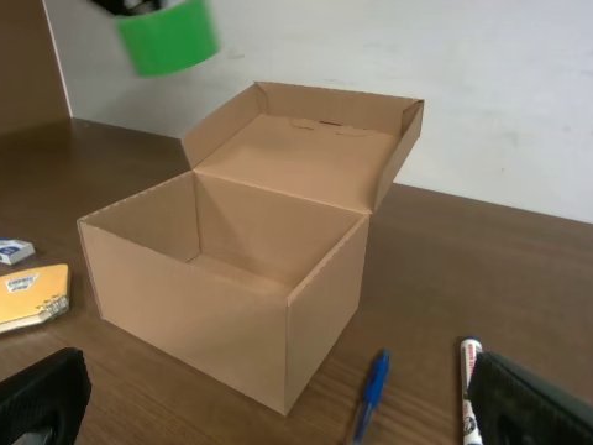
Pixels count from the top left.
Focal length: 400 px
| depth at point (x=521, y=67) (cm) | 50 |
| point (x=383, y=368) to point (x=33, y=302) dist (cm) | 31 |
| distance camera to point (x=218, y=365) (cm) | 29 |
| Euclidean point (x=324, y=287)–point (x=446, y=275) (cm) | 21 |
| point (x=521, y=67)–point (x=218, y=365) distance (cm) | 49 |
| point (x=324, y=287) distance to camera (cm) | 28 |
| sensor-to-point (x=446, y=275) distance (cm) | 43 |
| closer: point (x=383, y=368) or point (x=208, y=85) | point (x=383, y=368) |
